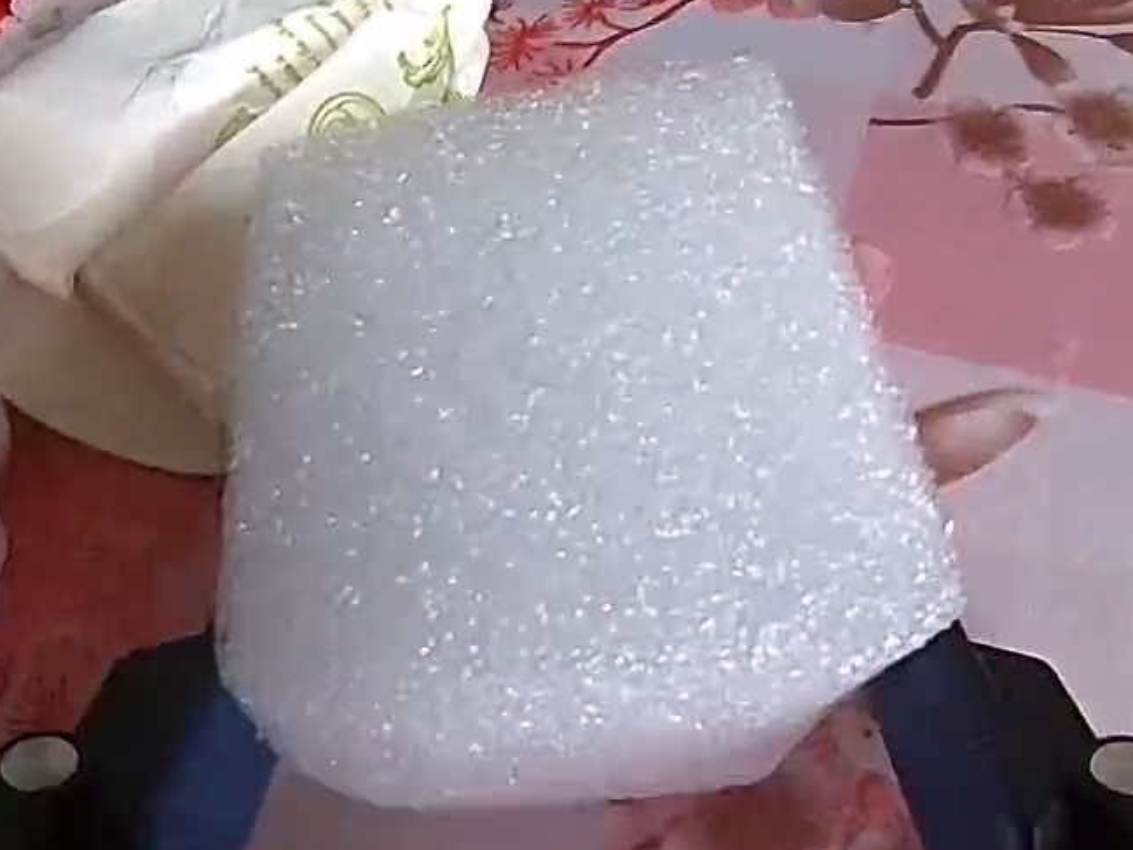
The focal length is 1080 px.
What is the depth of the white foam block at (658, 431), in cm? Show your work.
Actual span ≈ 6.1 cm
Edge pixels: (224, 518), (897, 384)
Span in the image = √((897 − 224)² + (518 − 384)²) = 686 px
Depth = focal length × actual span ÷ span in the image = 1080 × 6.1 ÷ 686 = 9.6 cm
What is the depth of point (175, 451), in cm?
15.4
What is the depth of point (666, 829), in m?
0.113
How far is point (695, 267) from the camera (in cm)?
9.9
